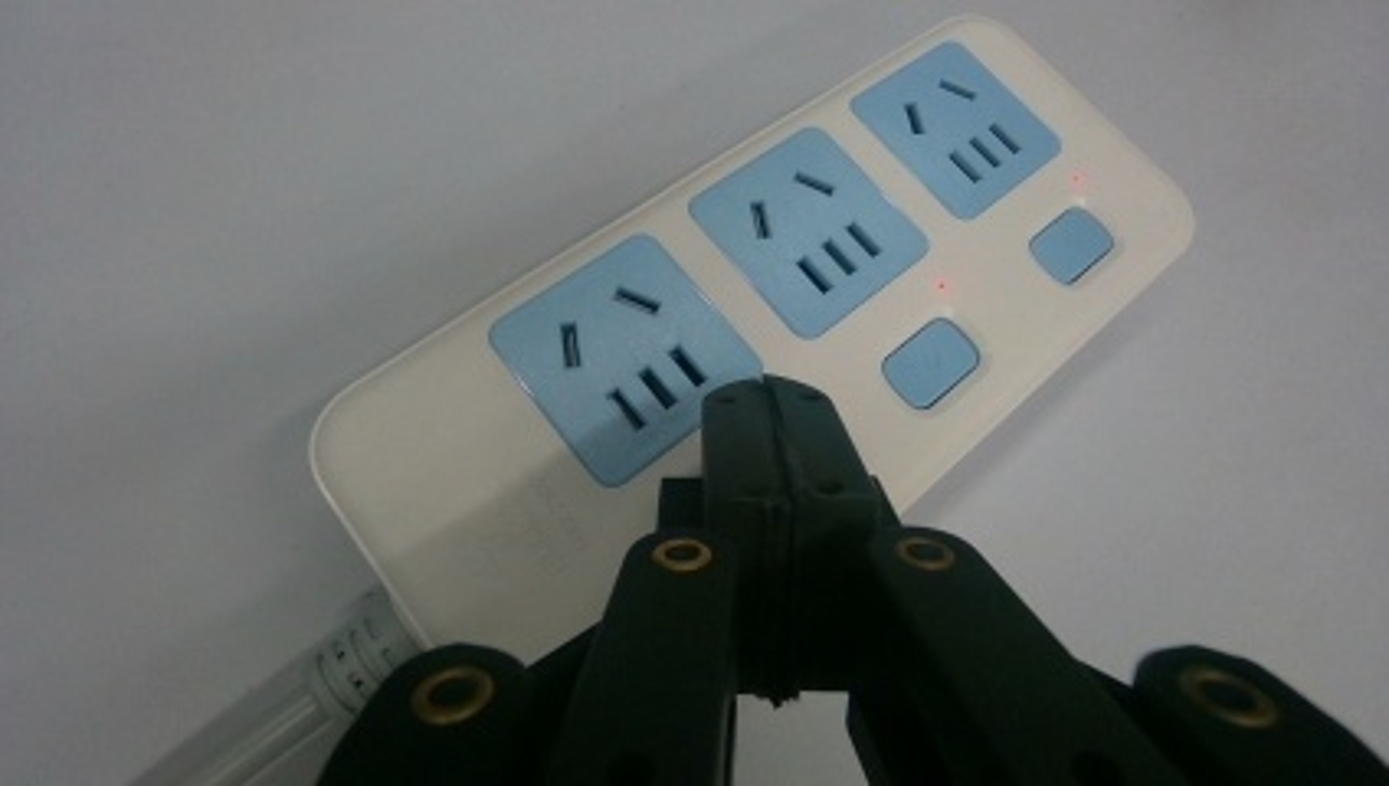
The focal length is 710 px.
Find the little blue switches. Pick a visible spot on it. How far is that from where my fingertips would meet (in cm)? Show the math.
Where the fingertips would meet: pixel (759, 434), depth ≈ 11.2 cm
Little blue switches: pixel (932, 361), depth ≈ 12.4 cm
Forward = object depth − fingertip depth = 12.4 − 11.2 = 1.2 cm
Right of the fingertips ≈ 3.2 cm
Down from the fingertips ≈ -1.2 cm
Distance = √(forward² + right² + down²) = √(1.2² + 3.2² + (-1.2)²) = 3.6 cm
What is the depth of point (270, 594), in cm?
12.5
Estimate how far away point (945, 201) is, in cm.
13.6
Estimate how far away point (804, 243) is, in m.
0.13
